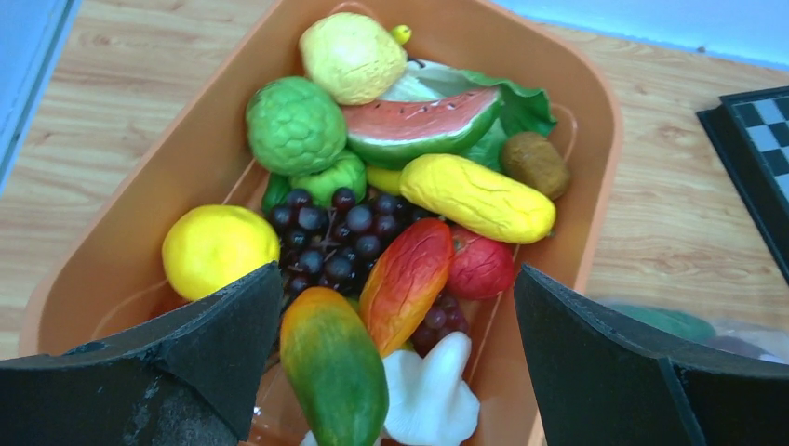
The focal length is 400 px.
1. distance left right from fingers to the white mushroom at pixel (433,395)?
(A) 23mm to the left (B) 23mm to the right
(B) 23mm to the right
2. How big is the gap between the gripper tips and the green-orange fruit at pixel (336,366)?
(A) 124mm (B) 181mm (C) 266mm (D) 391mm
(A) 124mm
3. Estimate depth: the white mushroom at pixel (433,395).
(A) 899mm (B) 279mm (C) 155mm (D) 501mm
(B) 279mm
